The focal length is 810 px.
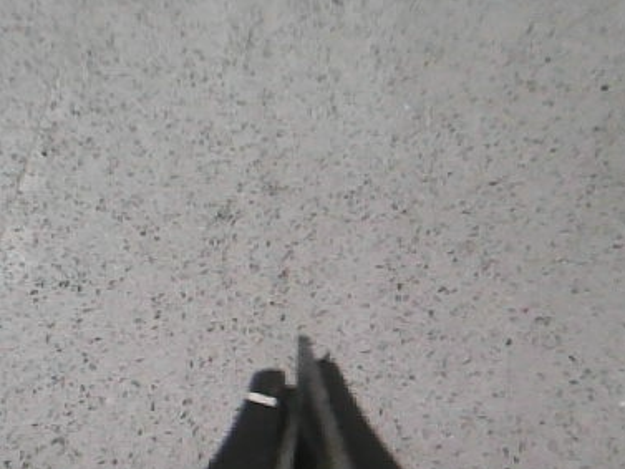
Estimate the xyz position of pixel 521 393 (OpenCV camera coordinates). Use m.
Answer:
(0.067, 0.051, 0.266)

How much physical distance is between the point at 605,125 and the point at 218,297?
17.2 centimetres

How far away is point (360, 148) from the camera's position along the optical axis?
1.082 ft

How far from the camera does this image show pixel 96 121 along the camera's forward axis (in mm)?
341

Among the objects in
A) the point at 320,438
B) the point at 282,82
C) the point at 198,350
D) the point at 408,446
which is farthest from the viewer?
the point at 282,82

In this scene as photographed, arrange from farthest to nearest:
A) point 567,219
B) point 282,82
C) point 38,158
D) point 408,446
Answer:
point 282,82
point 38,158
point 567,219
point 408,446

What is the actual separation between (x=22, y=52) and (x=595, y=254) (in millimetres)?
261

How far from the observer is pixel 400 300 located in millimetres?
287

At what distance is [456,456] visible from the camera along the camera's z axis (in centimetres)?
25.4

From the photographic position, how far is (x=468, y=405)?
0.867 ft

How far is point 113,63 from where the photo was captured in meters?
0.363

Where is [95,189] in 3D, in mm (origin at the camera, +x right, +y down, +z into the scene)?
(-86, -18, 319)

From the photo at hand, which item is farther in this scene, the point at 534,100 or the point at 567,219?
the point at 534,100

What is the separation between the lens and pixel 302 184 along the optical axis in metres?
0.319

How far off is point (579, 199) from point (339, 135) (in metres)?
0.096

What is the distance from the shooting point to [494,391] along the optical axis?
26.7cm

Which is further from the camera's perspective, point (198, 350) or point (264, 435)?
point (198, 350)

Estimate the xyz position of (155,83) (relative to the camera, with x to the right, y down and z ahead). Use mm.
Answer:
(-69, -66, 354)

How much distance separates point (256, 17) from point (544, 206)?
16.1cm

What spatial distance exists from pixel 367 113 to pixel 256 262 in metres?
0.087

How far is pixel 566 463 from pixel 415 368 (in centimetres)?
5.3

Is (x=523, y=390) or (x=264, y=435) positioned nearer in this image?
(x=264, y=435)

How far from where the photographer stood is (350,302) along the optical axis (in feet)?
0.943
